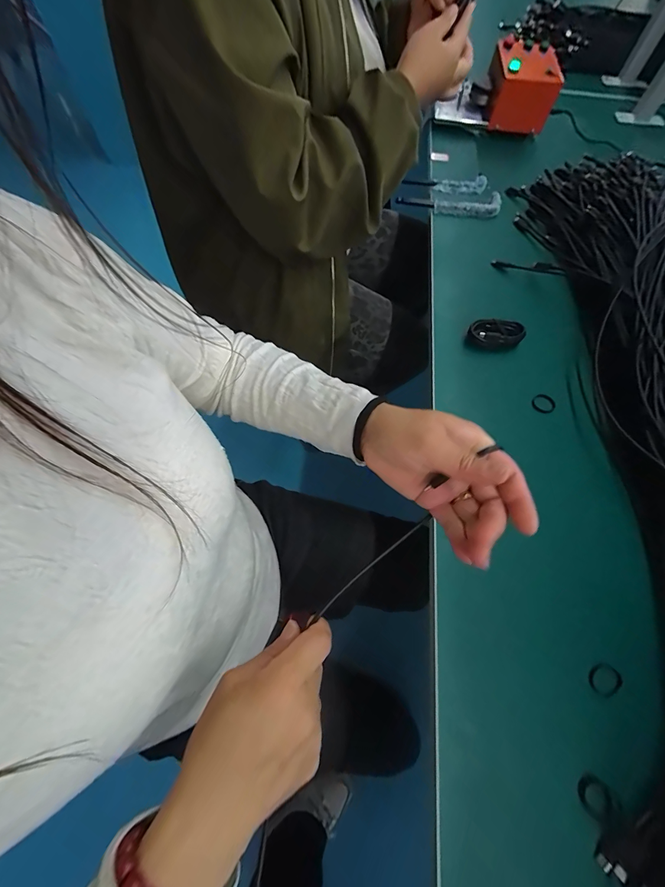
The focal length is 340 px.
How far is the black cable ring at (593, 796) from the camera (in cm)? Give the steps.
Opposite edges: (579, 779), (610, 819)
Real size ≈ 4.1 cm
Apparent size = sqrt((610 - 579)^2 + (819 - 779)^2) = 51 px
Depth = focal length * real size / apparent size = 340 * 4.1 / 51 = 27.3 cm
